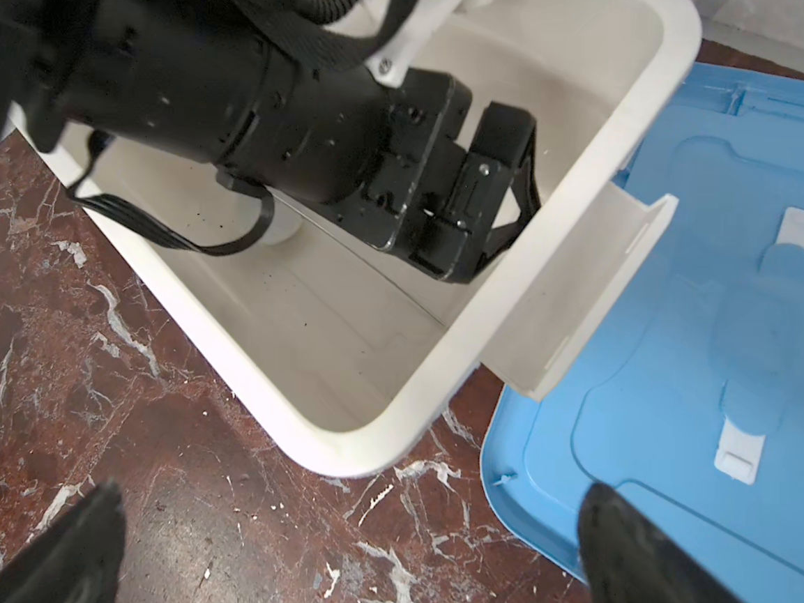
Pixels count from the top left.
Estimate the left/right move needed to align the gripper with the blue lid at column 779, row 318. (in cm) 26.5 cm right or so.
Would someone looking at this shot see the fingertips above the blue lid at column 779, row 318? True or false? False.
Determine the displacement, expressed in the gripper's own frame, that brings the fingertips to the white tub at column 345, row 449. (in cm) It's 0.2 cm right, 4.5 cm down and 5.0 cm forward.
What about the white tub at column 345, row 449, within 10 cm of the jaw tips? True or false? true
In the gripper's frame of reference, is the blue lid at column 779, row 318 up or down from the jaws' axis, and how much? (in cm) In the tool frame, the vertical correction needed to align with the blue lid at column 779, row 318 is 8.2 cm down.
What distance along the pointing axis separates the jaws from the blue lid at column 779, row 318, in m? The blue lid at column 779, row 318 is 0.167 m ahead.
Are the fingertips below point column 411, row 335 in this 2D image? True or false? True.
